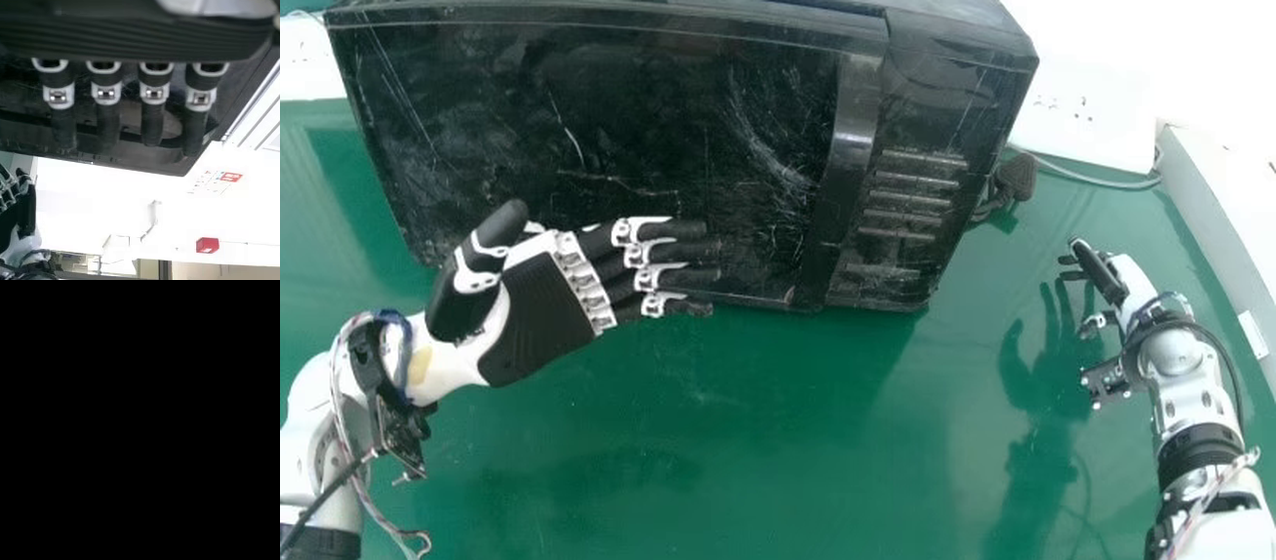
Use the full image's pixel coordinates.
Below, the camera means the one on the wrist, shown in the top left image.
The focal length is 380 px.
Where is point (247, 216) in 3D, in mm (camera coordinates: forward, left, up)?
(1262, -366, -260)

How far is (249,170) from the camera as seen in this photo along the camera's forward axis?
1.088 m

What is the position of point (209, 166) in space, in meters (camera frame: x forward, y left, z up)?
(1.074, -0.199, -0.075)

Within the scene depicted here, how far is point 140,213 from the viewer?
49.78 inches

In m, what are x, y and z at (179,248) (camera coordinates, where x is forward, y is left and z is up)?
(1.404, -0.151, -0.408)

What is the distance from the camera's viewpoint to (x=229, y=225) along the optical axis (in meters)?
1.299

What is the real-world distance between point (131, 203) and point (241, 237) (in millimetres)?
451

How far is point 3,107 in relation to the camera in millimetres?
278

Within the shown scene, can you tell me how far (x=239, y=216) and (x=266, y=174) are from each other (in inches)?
8.88

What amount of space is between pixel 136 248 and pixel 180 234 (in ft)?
0.640

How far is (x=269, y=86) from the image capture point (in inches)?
30.36

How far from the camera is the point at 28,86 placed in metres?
0.268

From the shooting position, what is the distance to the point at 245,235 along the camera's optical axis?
1.356 metres

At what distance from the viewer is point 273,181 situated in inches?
44.36

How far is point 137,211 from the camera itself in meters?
1.260
